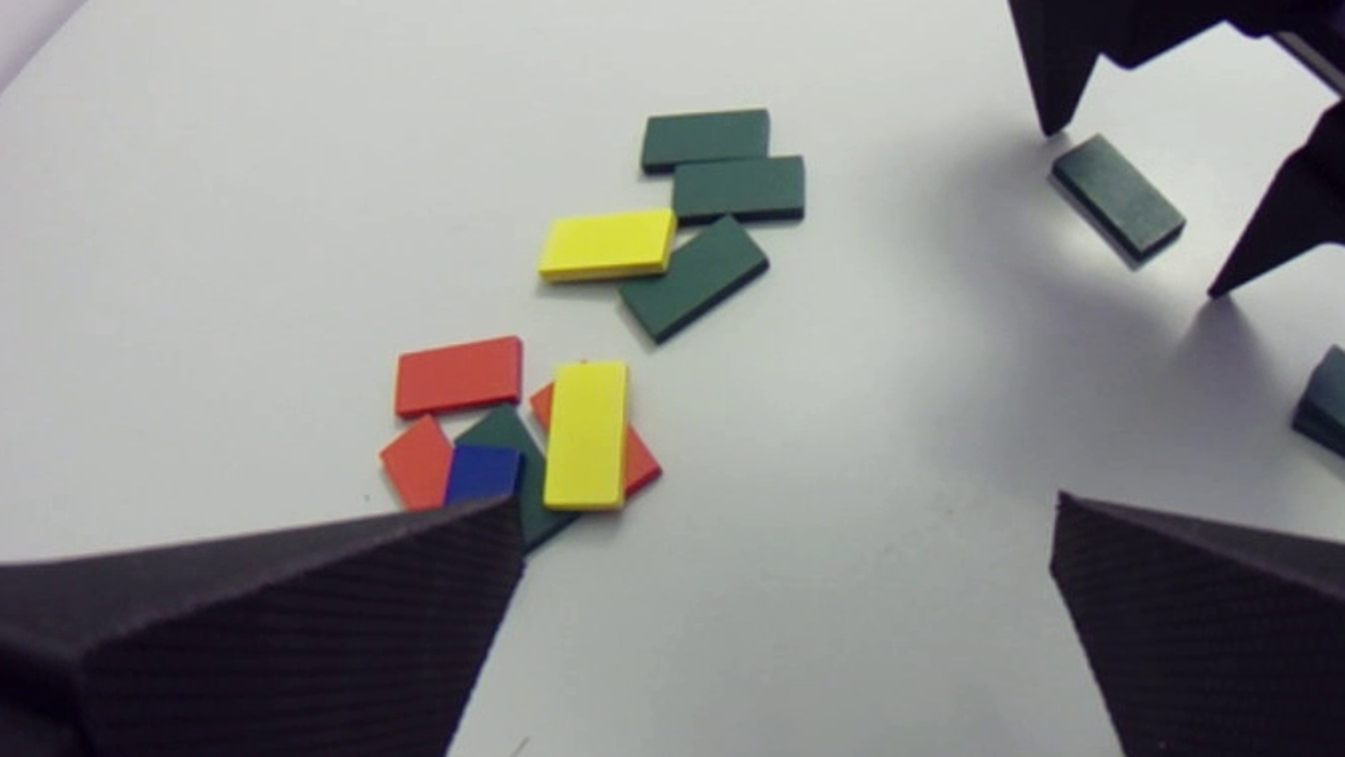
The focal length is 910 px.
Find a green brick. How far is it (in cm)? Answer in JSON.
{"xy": [727, 133], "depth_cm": 29.9}
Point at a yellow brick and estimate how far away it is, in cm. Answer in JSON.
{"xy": [603, 247], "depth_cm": 27.6}
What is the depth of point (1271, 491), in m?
0.219
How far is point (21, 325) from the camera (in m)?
0.317
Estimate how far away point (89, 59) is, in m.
0.417
